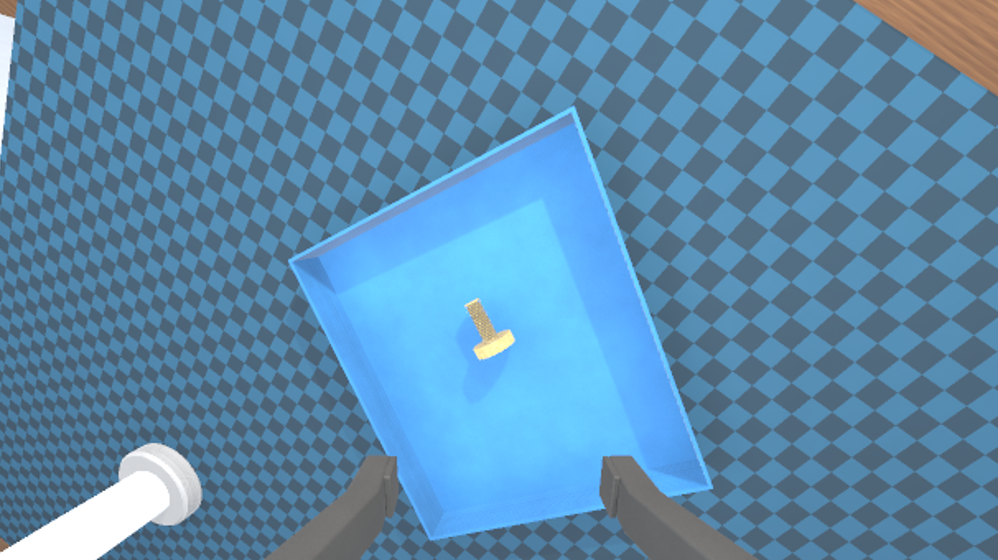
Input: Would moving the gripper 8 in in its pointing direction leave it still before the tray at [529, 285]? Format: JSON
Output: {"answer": false}
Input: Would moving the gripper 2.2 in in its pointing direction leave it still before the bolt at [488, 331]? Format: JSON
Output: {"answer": true}
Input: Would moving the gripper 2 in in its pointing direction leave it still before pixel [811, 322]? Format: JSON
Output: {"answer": true}
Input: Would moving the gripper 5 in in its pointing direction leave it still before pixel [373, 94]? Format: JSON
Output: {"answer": true}
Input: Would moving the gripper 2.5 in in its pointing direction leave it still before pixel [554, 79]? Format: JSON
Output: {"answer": true}
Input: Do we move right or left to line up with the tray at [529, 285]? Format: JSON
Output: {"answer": "right"}
